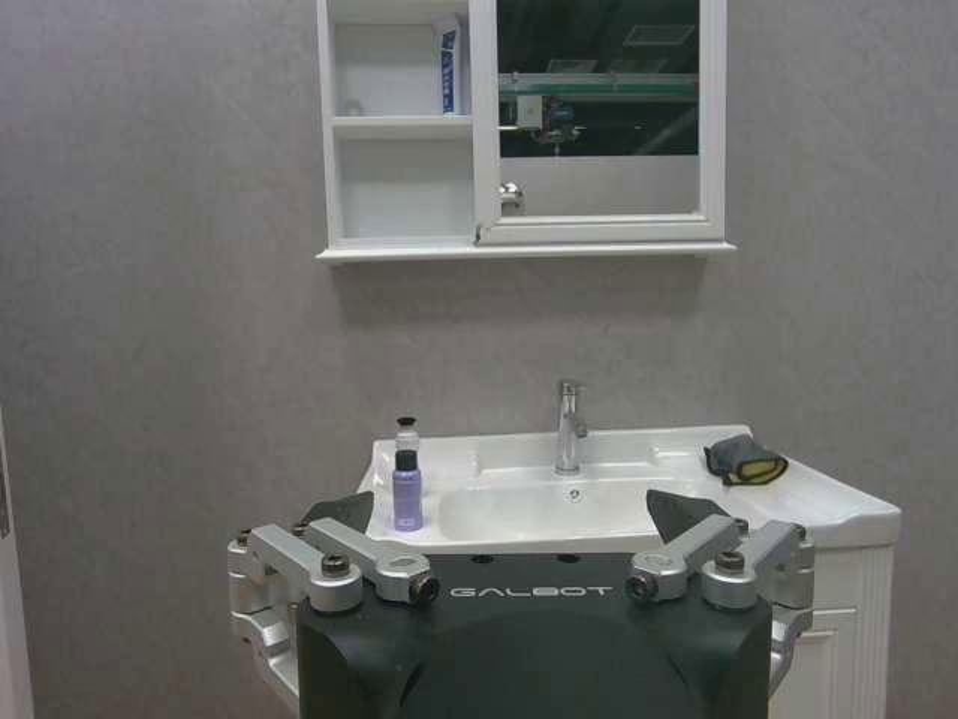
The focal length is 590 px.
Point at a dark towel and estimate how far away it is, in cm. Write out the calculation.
Pixel: (744, 460)
Opposite edges: (705, 459), (786, 459)
Apparent span = 786 - 705 = 81 px
True span ≈ 14.8 cm
Depth = focal length · true span / apparent span = 590 · 14.8 / 81 = 107.8 cm
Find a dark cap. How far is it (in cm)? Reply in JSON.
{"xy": [406, 460], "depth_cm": 88.4}
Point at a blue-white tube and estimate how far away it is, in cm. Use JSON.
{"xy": [448, 68], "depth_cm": 113.1}
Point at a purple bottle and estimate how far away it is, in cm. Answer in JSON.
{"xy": [404, 490], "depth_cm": 89.0}
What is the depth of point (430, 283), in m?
1.201
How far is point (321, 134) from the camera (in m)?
1.156
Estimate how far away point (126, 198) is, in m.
1.147
